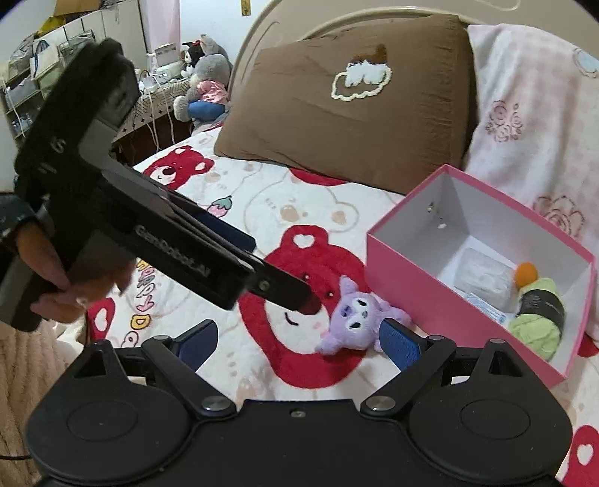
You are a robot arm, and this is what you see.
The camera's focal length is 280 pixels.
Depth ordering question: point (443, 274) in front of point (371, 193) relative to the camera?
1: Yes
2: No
1
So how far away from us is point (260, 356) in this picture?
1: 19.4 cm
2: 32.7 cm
2
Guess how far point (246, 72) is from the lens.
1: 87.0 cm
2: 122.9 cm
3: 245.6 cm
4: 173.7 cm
1
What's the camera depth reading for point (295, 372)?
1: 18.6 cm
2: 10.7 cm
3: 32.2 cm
3
